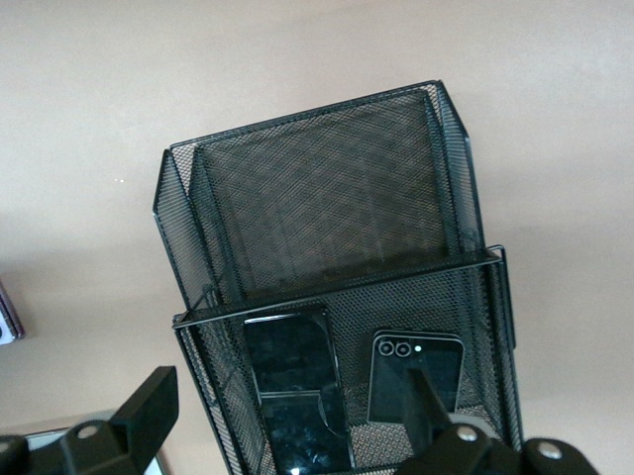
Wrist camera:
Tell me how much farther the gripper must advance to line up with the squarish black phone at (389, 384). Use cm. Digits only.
14.0
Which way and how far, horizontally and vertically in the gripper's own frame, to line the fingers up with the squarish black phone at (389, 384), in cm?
right: 6.9; down: 7.6
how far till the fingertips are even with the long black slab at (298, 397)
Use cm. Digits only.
15.0
